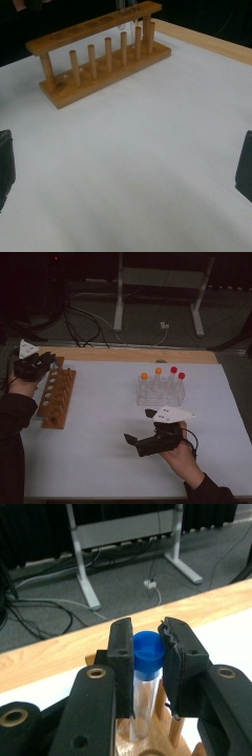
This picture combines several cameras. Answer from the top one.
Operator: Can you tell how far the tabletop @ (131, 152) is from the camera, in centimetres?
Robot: roughly 27.8 cm
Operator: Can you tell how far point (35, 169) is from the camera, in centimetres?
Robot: roughly 26.0 cm
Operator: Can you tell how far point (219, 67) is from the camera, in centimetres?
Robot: roughly 40.7 cm
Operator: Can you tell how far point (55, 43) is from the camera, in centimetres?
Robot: roughly 31.0 cm
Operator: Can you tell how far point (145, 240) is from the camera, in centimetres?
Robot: roughly 20.6 cm
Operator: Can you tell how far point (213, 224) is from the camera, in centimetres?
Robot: roughly 21.8 cm
